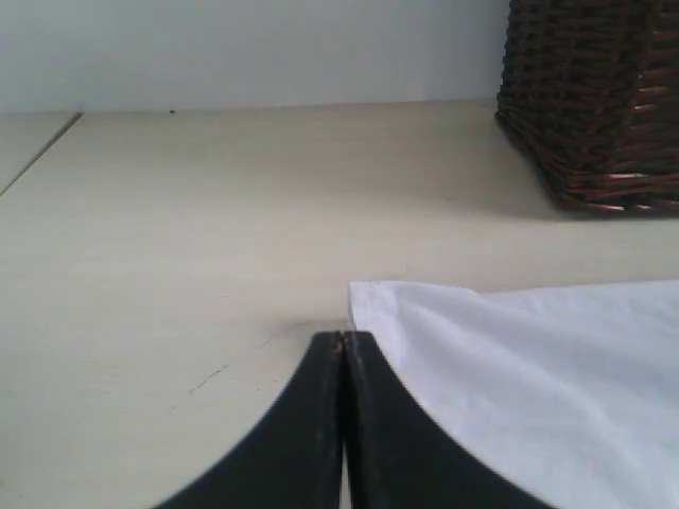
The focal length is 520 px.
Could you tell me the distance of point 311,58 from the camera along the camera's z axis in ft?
2.138

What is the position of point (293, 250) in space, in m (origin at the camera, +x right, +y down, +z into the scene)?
(-0.035, 0.016, 0.416)

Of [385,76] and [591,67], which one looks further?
[385,76]

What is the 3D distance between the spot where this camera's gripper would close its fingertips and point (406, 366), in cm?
18.9

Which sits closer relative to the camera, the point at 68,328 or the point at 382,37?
the point at 68,328

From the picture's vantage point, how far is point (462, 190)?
19.09 inches

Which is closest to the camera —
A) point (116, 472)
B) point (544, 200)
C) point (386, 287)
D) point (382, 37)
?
point (116, 472)

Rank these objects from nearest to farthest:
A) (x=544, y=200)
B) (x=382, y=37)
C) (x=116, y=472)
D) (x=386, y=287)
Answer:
(x=116, y=472) → (x=386, y=287) → (x=544, y=200) → (x=382, y=37)

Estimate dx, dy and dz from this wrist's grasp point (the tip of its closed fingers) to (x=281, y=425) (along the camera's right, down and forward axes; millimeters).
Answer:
(-10, -3, -41)

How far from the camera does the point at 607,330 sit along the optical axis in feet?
1.018

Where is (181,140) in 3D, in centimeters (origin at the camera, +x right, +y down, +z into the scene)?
(-18.0, -10.4, 60.5)

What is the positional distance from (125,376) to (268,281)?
11.5 cm

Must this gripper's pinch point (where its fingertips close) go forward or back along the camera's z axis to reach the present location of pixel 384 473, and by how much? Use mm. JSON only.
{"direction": "back", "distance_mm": 54}

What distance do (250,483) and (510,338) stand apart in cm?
27.5

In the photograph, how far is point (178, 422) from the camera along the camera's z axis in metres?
0.286

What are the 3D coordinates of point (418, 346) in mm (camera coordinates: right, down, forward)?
(49, 70, 318)

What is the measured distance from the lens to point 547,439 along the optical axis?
25.5cm

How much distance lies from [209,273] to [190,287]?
0.020 meters

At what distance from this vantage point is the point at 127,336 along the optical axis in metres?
0.343

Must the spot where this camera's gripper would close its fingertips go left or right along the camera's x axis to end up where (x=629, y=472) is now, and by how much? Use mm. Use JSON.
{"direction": "right", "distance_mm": 131}

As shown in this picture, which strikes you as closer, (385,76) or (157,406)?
(157,406)

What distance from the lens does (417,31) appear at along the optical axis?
63.1cm

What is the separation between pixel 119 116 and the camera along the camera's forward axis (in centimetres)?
67.7

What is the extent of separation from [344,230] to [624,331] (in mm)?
215

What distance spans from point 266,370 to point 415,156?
310mm

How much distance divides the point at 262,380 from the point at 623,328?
8.45 inches

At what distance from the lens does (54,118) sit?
0.676m
